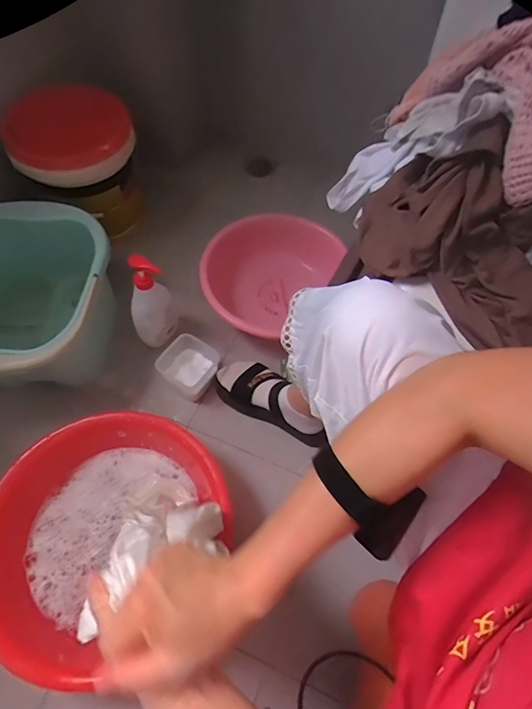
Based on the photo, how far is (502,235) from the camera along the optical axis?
478mm

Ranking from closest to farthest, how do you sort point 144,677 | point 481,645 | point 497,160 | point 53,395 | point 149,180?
1. point 144,677
2. point 481,645
3. point 497,160
4. point 53,395
5. point 149,180

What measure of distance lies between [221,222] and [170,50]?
538 mm

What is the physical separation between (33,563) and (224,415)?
408 millimetres

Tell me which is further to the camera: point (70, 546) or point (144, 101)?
point (144, 101)

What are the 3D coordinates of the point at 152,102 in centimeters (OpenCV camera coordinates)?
(-34.1, -75.7, 122.8)

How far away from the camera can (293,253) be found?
100.1cm

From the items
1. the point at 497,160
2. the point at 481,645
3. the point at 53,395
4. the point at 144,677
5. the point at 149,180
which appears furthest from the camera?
the point at 149,180

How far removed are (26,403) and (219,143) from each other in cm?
95.4

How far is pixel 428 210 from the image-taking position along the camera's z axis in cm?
47.1

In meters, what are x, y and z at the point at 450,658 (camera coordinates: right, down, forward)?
(0.154, 0.255, 0.343)

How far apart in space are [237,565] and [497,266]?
0.43m

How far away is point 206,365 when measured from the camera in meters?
0.86

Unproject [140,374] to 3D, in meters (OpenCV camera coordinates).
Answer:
(-0.269, 0.044, 0.877)

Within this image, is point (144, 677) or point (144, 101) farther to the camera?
point (144, 101)

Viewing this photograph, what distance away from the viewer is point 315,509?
0.32 m

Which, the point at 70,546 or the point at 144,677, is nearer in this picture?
the point at 144,677

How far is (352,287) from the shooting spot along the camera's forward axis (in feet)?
1.34

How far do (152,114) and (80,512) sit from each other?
1151 millimetres

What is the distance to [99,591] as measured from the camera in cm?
39.4

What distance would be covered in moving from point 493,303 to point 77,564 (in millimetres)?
738

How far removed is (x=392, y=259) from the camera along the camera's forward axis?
0.50 meters

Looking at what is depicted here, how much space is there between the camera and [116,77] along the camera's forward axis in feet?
3.91
